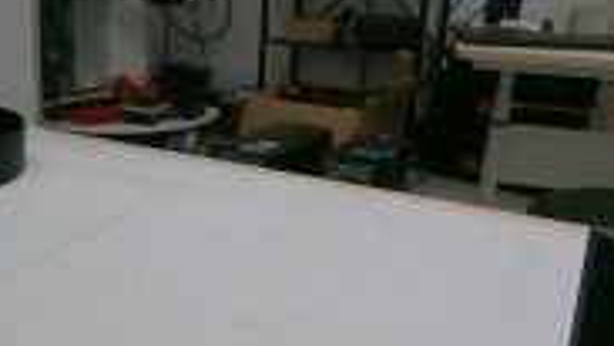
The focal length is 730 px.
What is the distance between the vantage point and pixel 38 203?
1.307 feet

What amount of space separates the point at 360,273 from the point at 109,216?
0.14 meters

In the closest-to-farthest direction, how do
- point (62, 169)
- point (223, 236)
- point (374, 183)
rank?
point (223, 236) → point (62, 169) → point (374, 183)

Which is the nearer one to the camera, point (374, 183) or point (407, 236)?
point (407, 236)

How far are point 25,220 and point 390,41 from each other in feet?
9.15

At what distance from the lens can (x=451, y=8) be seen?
11.198 feet

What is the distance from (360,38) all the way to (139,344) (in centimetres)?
286.1

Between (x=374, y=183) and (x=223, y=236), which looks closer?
(x=223, y=236)

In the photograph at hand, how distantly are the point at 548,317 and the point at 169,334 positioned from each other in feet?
0.51

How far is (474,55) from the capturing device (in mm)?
1432

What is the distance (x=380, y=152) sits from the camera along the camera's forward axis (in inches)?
39.07

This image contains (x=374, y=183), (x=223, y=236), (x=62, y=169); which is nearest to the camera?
(x=223, y=236)

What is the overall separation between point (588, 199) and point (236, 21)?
7.779 ft

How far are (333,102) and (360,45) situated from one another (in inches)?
9.72

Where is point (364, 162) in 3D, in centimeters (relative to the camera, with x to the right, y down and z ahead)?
(6.8, -1.1, 95.2)

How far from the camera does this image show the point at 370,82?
10.878 ft

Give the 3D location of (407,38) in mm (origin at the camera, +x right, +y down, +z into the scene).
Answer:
(383, -527, 3066)

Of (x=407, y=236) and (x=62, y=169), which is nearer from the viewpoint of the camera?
(x=407, y=236)

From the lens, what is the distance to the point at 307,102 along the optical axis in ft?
10.13

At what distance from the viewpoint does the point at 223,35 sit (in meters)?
3.36

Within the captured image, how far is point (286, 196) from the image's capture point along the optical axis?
1.474ft

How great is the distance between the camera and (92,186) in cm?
43.9

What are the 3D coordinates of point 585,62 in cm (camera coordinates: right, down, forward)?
(47.1, -18.6, 137.3)
